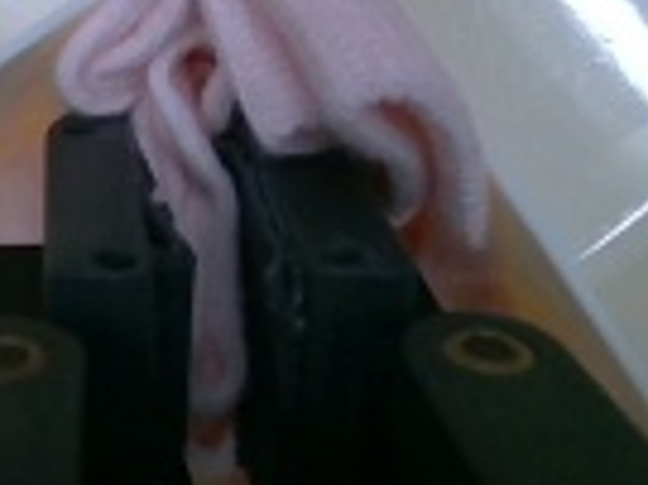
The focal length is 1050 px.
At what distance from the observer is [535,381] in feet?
0.229

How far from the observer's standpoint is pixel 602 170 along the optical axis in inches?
5.48

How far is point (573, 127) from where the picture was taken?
13.9 cm

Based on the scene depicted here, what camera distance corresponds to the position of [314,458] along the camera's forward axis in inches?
3.00

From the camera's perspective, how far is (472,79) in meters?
0.137
